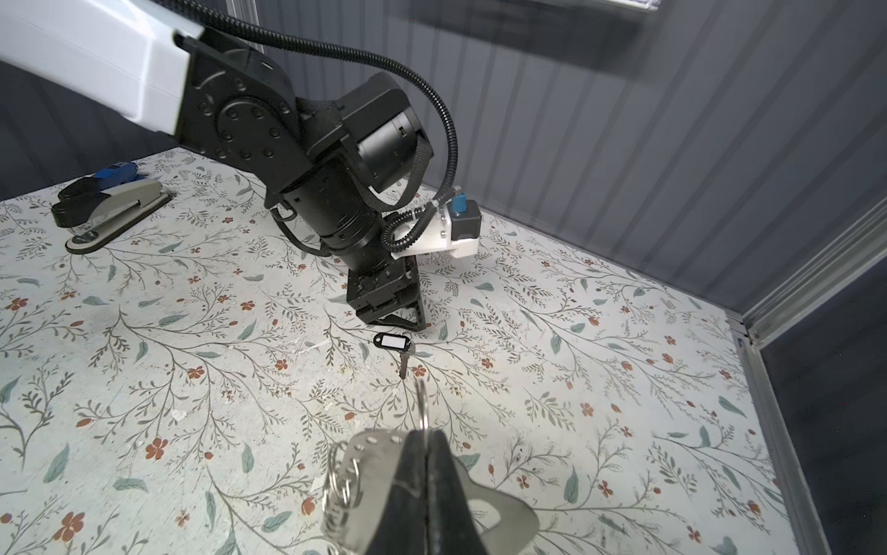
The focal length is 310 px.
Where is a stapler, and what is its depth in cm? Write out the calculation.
Pixel: (112, 199)
Edge pixels: (87, 176), (124, 230)
Apparent span = √((124 − 87)² + (230 − 176)²) = 65 px
Real span ≈ 10.2 cm
Depth = focal length × real span ÷ apparent span = 310 × 10.2 ÷ 65 = 48.6 cm
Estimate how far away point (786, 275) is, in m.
0.514
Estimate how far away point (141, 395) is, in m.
0.323
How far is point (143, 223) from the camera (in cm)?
50.3
